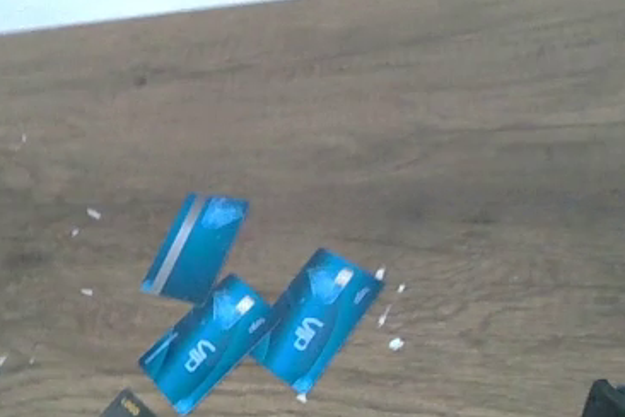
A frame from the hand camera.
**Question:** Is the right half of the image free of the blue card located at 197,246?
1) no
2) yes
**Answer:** 2) yes

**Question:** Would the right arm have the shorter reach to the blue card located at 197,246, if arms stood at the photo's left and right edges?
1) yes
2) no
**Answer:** 2) no

